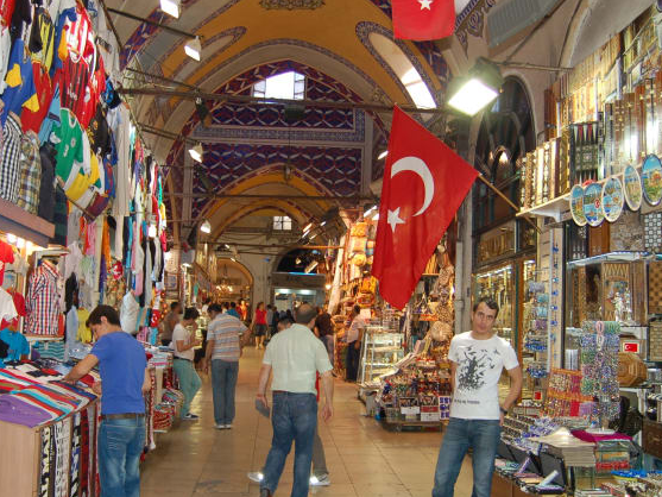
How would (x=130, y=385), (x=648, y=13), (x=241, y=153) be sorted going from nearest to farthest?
(x=130, y=385)
(x=648, y=13)
(x=241, y=153)

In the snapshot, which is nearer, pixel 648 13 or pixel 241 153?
pixel 648 13

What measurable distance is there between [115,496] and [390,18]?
8.16m

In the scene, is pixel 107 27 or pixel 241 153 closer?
pixel 107 27

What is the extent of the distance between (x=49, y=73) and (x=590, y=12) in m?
4.12

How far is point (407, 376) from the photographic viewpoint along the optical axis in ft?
28.3

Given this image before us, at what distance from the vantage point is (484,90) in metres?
6.35

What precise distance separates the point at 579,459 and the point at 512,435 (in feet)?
2.79

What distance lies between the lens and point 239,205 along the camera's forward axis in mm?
26907

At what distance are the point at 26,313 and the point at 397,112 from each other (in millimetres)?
3232

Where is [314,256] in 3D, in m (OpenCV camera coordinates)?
(-0.74, 0.34, 34.47)

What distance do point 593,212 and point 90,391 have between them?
3.19m

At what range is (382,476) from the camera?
19.7 ft

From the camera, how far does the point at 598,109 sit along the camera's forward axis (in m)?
5.47

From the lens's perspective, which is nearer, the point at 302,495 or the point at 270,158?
the point at 302,495

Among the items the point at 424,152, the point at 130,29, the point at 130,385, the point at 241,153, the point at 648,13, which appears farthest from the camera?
the point at 241,153

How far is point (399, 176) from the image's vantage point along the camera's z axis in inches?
244

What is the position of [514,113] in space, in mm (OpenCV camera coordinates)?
(1896, -1399, 8062)

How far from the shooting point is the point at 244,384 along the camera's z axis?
12.5m

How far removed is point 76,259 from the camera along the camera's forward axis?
5573mm

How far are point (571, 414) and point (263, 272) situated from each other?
1120 inches

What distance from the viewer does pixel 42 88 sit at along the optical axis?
4253mm

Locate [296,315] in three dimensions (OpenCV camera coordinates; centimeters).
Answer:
(-22, 43, 500)
